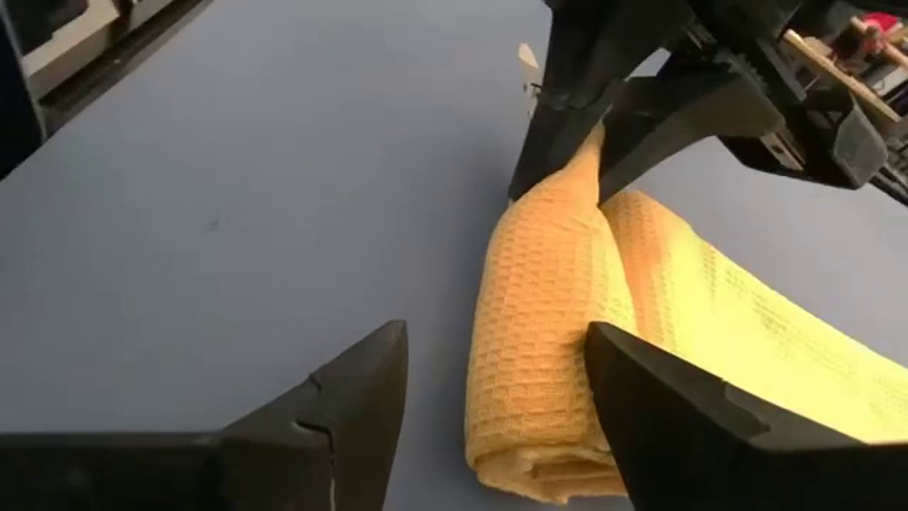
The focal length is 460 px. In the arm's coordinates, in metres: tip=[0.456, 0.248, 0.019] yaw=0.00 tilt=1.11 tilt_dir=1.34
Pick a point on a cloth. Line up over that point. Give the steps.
Cloth: pixel (554, 462)
Spot straight below the gripper: (486, 348)
Error right in the picture ≈ 0.018 m
Error up in the picture ≈ -0.024 m
Picture right, in the arm's axes = (cos(yaw), sin(yaw)) = (cos(0.00), sin(0.00)) = (1.000, 0.000)
Picture up, in the arm's axes = (-sin(yaw), cos(yaw)) = (0.000, 1.000)
Move = error right * picture right + error up * picture up = 0.018 * (1.000, 0.000) + (-0.024) * (0.000, 1.000) = (0.018, -0.024) m
Goal = tip + move = (0.456, 0.248) + (0.018, -0.024) = (0.474, 0.224) m
Distance to move = sqrt(0.018^2 + (-0.024)^2) = 0.030 m
Lined up to begin with (within 0.02 m)? 0.030 >= 0.02, so no
